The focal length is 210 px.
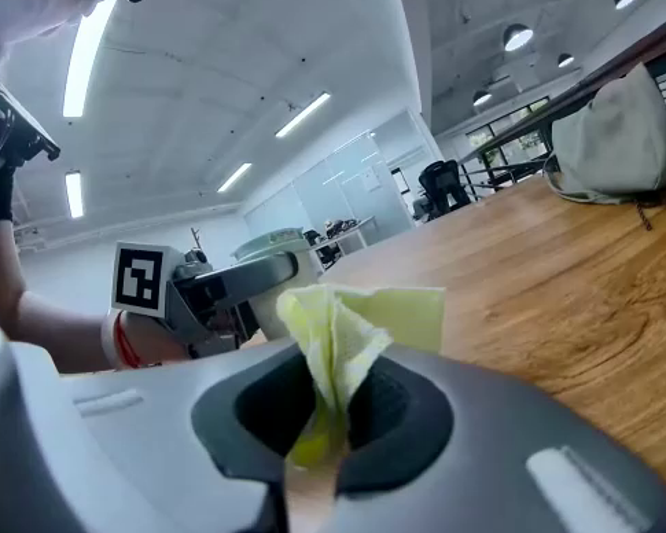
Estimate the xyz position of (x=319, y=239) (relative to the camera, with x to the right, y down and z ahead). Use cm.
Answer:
(-25.2, -48.7, 376.9)

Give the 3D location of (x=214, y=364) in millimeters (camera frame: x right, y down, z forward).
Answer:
(-45, 40, 73)

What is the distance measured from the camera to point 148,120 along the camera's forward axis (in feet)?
6.838

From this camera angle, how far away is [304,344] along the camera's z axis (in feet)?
0.309

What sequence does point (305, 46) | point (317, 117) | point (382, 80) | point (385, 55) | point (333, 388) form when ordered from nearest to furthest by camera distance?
point (333, 388) → point (305, 46) → point (385, 55) → point (382, 80) → point (317, 117)

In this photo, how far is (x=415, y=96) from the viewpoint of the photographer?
276.1cm

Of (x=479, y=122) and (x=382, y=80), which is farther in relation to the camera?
(x=479, y=122)

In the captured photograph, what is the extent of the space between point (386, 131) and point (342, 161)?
1.100 m

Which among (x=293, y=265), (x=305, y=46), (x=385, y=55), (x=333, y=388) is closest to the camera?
(x=333, y=388)

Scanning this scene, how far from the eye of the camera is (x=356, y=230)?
3.113 m

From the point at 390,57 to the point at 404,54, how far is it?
129.9 cm

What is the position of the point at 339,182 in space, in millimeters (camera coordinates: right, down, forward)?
(154, -1799, 4181)

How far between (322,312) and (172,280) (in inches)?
5.78

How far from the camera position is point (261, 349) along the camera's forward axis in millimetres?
88

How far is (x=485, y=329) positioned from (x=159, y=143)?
4753 millimetres

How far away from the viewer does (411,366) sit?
0.077 metres

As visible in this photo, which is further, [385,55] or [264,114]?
[264,114]

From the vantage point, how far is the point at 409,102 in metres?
2.996

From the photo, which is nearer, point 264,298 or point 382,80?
point 264,298

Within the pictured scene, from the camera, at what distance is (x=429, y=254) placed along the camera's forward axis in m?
0.516

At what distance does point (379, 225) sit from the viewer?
4.162 m

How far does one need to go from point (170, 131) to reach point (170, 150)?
0.556 metres

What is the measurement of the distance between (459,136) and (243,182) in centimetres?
622.9
